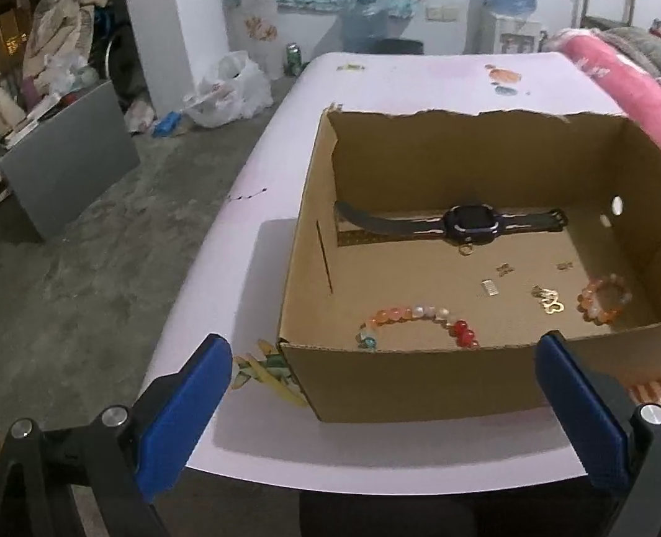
Q: Quick one: point 439,428 or the box seen at 418,385, which is farther out from the camera?
A: point 439,428
Q: Could you figure out which of the gold charm seen at 548,300 and the table seen at 257,234 is farther away?
A: the table
Q: Tell me how far into the scene the watch seen at 468,224 sits, measured from the camera.
A: 329 mm
Q: Compare point 382,87 with point 197,53: which one is closer to the camera?
A: point 382,87
Q: what is distance of point 108,149 to the camera
A: 1294 mm
